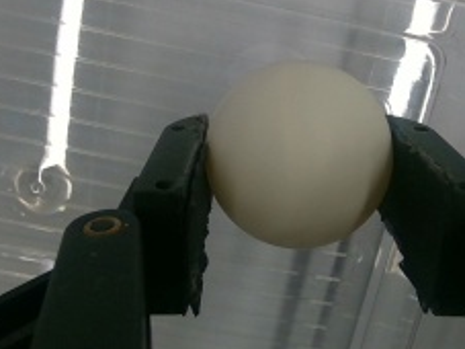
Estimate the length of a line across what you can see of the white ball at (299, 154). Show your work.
True size ≈ 3.3 cm
Endpoints: (209, 154), (390, 154)
Apparent size = 390 − 209 = 181 px
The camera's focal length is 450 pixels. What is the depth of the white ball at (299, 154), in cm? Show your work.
Distance from the camera = focal length × true size ÷ apparent size = 450 × 3.3 ÷ 181 = 8.2 cm
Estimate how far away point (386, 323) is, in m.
0.18
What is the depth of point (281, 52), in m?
0.15
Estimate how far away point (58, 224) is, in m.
0.17
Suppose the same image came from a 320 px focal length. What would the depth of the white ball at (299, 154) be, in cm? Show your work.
Distance from the camera = focal length × true size ÷ apparent size = 320 × 3.3 ÷ 181 = 5.8 cm
